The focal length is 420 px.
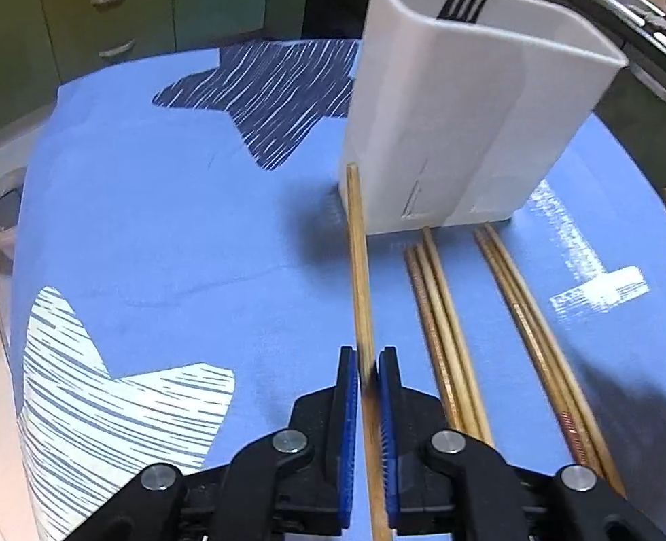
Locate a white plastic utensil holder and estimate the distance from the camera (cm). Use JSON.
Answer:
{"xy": [457, 112], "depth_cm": 18.8}

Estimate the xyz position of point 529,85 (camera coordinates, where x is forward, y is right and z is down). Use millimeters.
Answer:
(176, 96, -91)

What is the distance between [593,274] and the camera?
0.949 ft

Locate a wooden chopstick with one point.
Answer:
[361,289]

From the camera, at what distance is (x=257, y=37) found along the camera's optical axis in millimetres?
1602

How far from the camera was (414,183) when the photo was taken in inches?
9.25

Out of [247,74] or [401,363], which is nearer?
[401,363]

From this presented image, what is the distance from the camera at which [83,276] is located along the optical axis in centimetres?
23.6

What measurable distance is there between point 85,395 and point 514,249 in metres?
0.30

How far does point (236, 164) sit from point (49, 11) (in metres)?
1.31

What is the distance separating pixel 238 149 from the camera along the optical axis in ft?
1.01

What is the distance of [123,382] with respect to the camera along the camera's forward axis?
0.681 feet

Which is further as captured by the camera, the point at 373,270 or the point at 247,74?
the point at 247,74

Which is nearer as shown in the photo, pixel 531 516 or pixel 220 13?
pixel 531 516

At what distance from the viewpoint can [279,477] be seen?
0.07 m

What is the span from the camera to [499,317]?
259mm

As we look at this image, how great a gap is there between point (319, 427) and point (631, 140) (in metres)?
0.87

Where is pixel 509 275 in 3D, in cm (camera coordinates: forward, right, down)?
(27.4, 12.3, 0.4)

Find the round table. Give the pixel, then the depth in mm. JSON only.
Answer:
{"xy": [151, 235], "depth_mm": 259}

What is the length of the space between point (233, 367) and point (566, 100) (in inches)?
9.26
